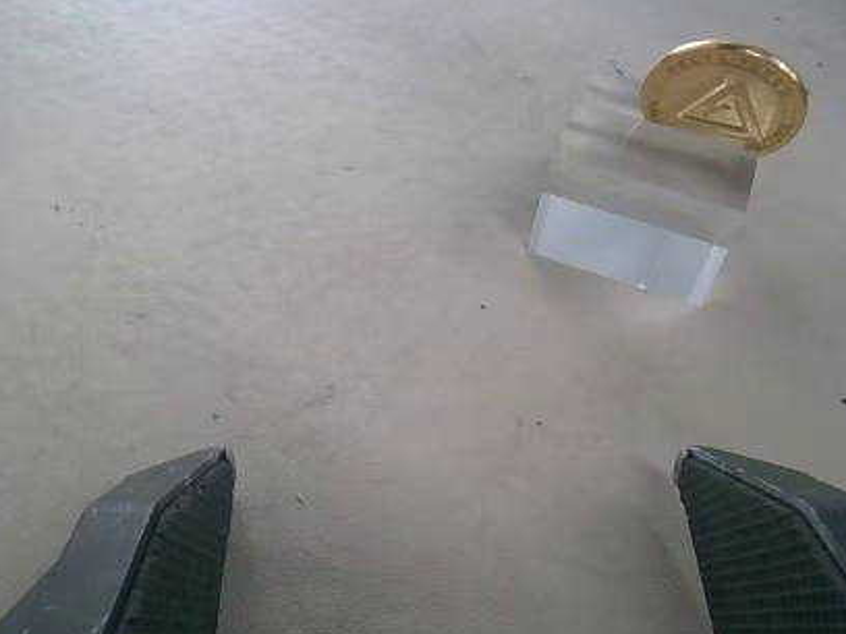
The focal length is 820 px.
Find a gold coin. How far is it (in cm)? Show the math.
Pixel: (724, 96)
Edge pixels: (651, 68), (806, 115)
Size in pixels = sqrt((806 - 651)^2 + (115 - 68)^2) = 162 px
Physical size ≈ 2.4 cm
Depth = focal length * physical size / size in pixels = 820 * 2.4 / 162 = 12.1 cm
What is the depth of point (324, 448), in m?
0.114
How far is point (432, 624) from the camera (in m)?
0.097
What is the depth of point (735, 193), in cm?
12.5
